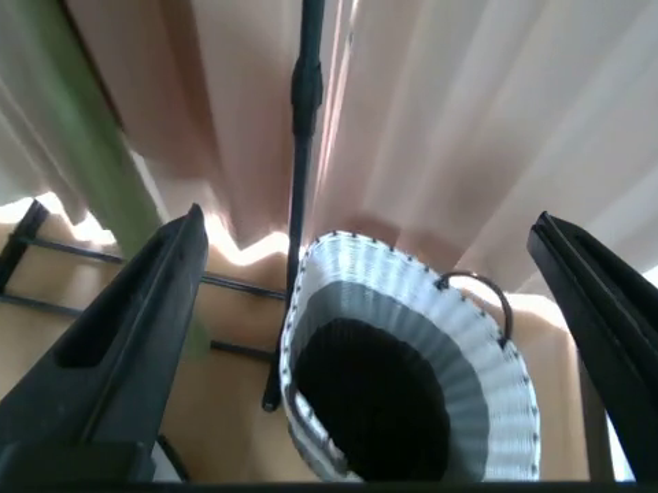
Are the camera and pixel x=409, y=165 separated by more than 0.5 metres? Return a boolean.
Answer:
true
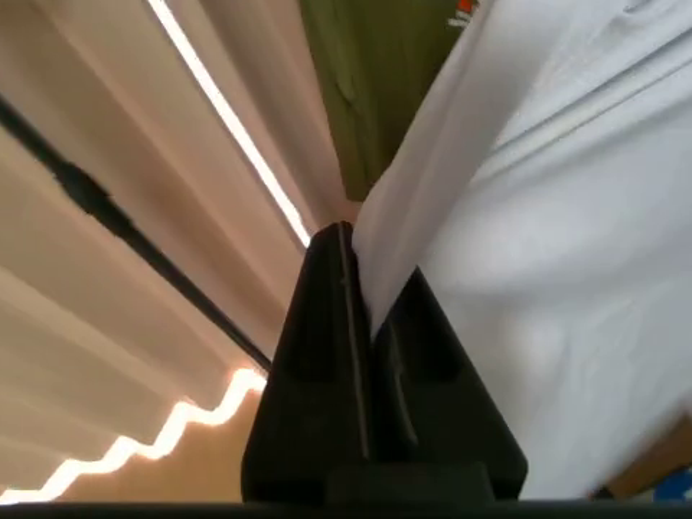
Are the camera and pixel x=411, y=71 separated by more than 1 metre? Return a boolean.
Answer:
false
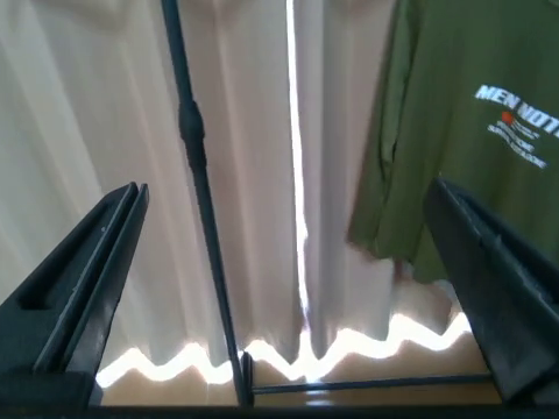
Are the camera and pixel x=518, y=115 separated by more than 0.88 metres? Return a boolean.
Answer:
false
